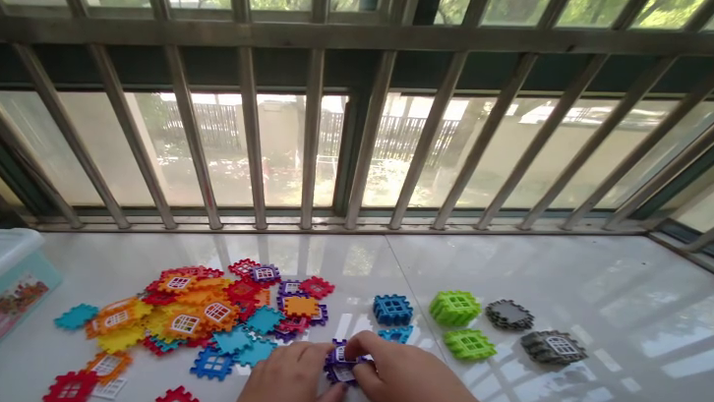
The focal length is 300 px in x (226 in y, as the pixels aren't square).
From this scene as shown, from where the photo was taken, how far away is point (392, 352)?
291 mm

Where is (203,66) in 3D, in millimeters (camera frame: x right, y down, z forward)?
(-246, -276, 526)

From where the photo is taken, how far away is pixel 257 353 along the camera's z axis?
34.9cm

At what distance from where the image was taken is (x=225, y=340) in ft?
1.16

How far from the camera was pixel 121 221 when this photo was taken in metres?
0.58

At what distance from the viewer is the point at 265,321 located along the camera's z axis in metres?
0.39

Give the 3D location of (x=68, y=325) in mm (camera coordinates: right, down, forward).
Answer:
(-420, 230, 337)

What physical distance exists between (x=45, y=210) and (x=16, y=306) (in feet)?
1.18

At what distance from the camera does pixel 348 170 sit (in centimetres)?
66.3

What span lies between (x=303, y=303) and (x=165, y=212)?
1.307ft

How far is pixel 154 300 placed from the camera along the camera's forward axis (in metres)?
0.39

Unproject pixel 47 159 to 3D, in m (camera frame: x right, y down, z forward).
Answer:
(-1.757, -0.340, 1.575)

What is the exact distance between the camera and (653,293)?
0.80 metres

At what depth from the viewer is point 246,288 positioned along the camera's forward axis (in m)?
0.46
